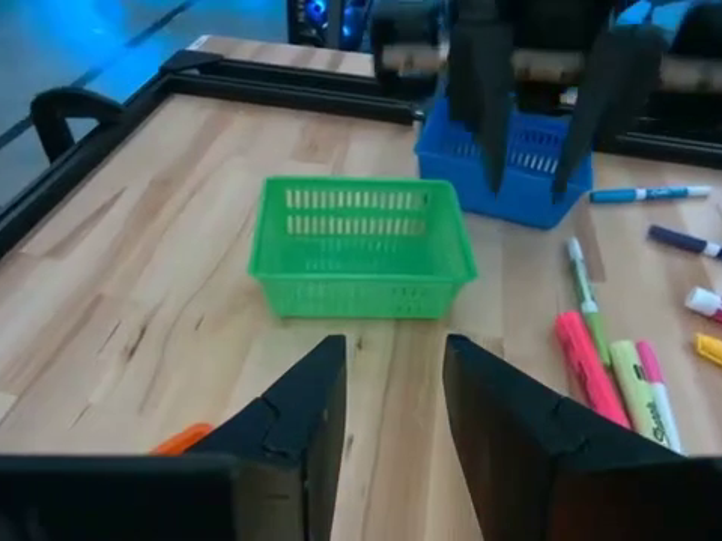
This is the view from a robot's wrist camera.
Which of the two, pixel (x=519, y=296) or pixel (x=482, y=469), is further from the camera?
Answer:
The farther one is pixel (x=519, y=296).
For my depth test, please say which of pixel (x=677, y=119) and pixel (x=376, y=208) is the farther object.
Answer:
Pixel (x=376, y=208) is further away.
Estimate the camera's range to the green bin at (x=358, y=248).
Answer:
Roughly 41.7 cm from the viewpoint.
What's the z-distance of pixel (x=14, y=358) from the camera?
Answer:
Somewhere near 32.4 cm.
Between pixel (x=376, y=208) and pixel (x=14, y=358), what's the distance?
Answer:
It's about 28.5 cm.
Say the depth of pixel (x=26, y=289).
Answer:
About 36.6 cm from the camera.
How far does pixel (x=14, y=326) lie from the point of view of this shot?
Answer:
Estimated at 34.2 cm.
